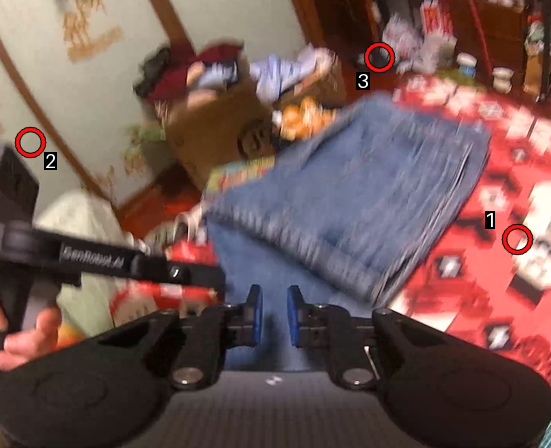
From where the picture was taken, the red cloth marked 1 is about 19.3 centimetres away.
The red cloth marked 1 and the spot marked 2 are 161.0 centimetres apart.
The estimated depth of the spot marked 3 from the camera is 165.0 centimetres.
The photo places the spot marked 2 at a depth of 94.7 centimetres.
